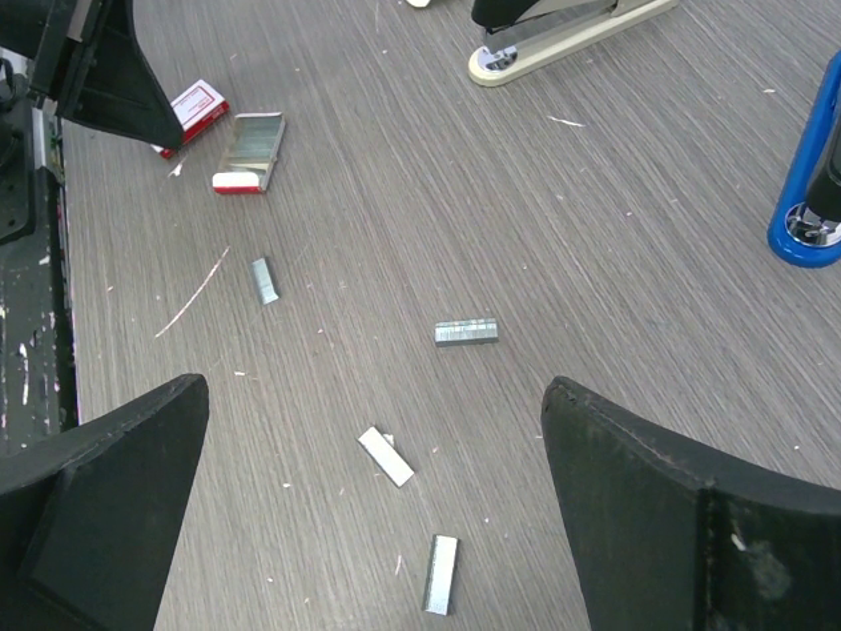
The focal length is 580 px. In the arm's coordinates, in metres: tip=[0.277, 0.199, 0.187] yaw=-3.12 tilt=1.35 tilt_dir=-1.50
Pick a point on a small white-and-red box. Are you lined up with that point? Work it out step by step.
Small white-and-red box: pixel (198, 105)
Spot straight below the gripper: (440, 502)
Offset right in the picture: about -0.178 m
Offset up in the picture: about 0.309 m
Picture right, in the arm's axes = (cos(yaw), sin(yaw)) = (cos(-3.12), sin(-3.12)) = (-1.000, -0.022)
Picture up, in the arm's axes = (-sin(yaw), cos(yaw)) = (0.022, -1.000)
Move = offset right * picture right + offset up * picture up = -0.178 * (-1.000, -0.022) + 0.309 * (0.022, -1.000) = (0.185, -0.305) m
Target = tip + move = (0.277, 0.199) + (0.185, -0.305) = (0.462, -0.106) m
Distance to move = sqrt(0.185^2 + (-0.305)^2) = 0.357 m
Lined up (within 0.02 m)? 0.357 >= 0.02, so no
